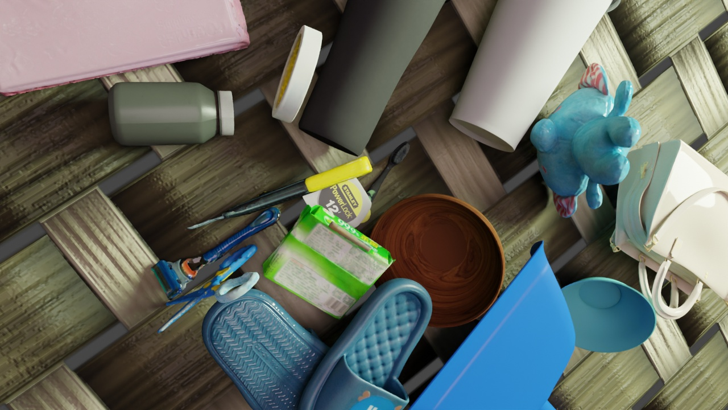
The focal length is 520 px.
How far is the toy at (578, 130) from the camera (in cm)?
58.2
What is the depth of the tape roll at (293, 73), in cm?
51.6
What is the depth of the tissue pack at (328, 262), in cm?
54.9
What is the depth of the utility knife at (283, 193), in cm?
53.9
